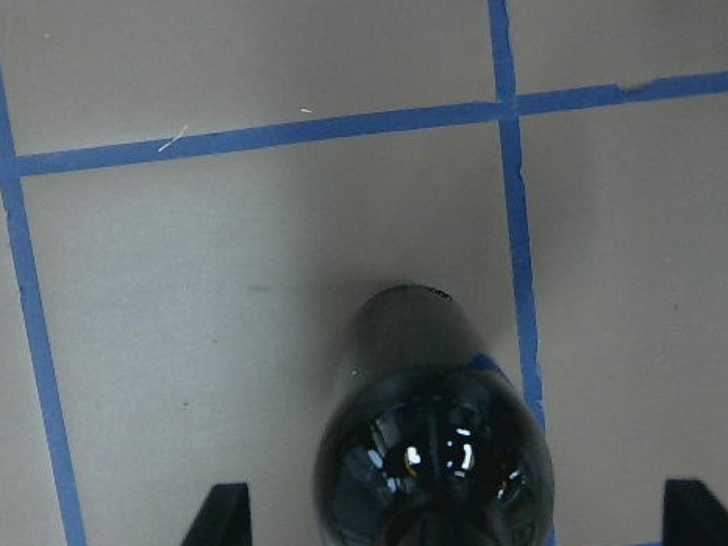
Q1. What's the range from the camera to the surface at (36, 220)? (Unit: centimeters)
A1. The surface at (36, 220) sits about 35.7 cm away.

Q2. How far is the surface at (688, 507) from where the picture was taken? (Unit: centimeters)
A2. 13.5 cm.

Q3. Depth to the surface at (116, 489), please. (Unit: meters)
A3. 0.382 m, roughly.

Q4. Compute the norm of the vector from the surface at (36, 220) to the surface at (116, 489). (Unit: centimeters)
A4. Roughly 14.2 cm.

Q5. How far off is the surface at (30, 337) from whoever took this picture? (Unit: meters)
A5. Maybe 0.368 m.

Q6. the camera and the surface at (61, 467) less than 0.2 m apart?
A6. No

